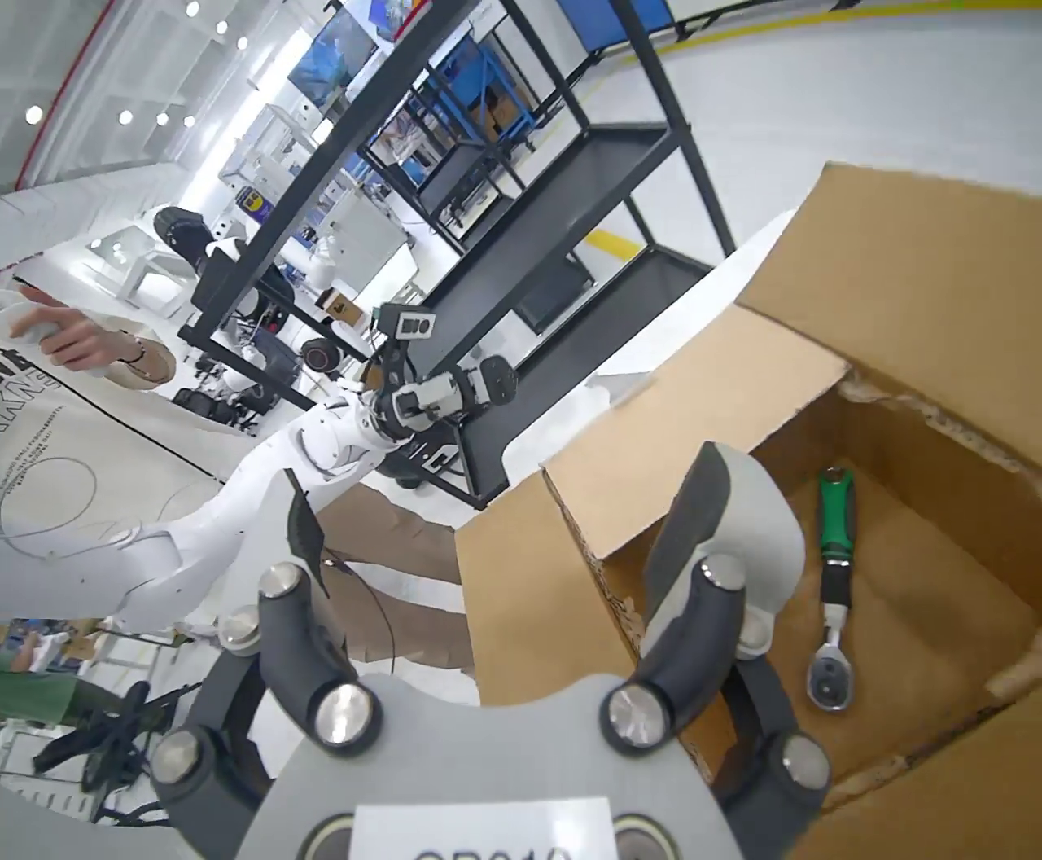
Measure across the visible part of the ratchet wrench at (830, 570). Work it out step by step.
True span ≈ 19.3 cm
Edge pixels: (830, 467), (830, 712)
Apparent span = 712 − 467 = 245 px
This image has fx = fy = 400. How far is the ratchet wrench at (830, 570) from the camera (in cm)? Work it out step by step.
Depth = focal length × true span ÷ apparent span = 400 × 19.3 ÷ 245 = 31.5 cm
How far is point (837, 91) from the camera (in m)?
1.34
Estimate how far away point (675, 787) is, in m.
0.05
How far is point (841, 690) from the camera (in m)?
0.27
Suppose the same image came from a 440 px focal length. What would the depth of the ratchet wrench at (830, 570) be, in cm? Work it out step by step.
Depth = focal length × true span ÷ apparent span = 440 × 19.3 ÷ 245 = 34.7 cm
